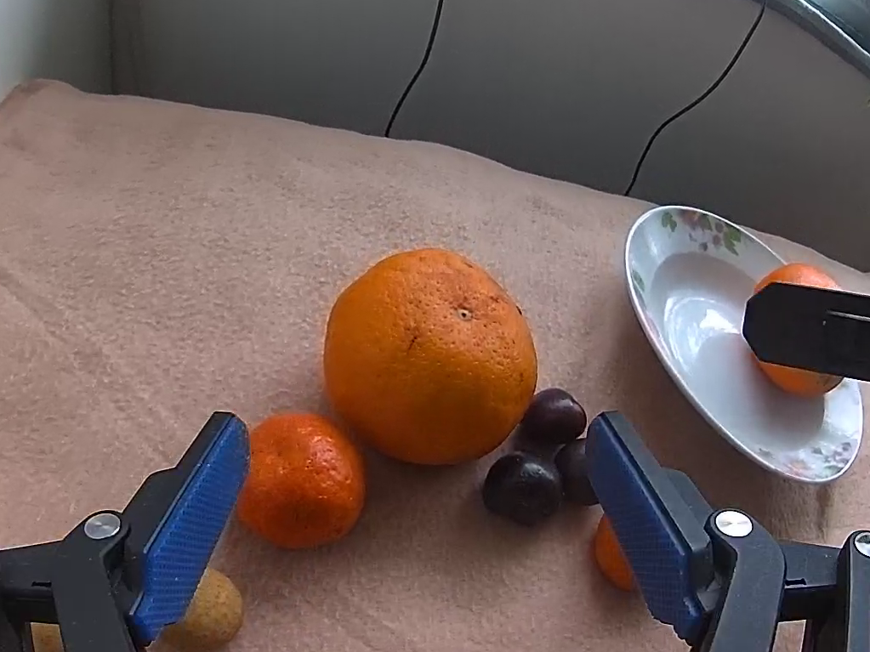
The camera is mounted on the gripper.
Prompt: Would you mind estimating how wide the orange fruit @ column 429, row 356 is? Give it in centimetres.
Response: 6.9 cm

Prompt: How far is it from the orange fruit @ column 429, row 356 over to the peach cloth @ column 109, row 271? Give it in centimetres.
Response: 13.8 cm

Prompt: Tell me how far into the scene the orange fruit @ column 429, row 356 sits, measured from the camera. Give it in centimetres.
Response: 14.6 cm

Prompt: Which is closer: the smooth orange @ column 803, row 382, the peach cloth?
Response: the peach cloth

